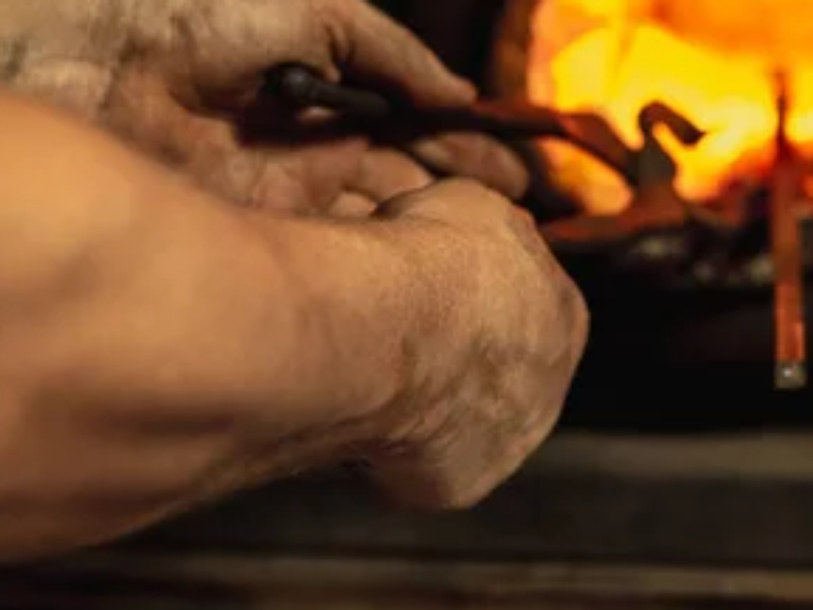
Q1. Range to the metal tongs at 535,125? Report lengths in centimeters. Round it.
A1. 151cm

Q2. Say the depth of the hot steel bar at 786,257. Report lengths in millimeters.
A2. 1562mm

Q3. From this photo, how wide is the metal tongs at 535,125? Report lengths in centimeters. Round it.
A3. 7cm

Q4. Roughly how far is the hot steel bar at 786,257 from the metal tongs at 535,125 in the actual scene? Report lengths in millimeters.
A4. 150mm

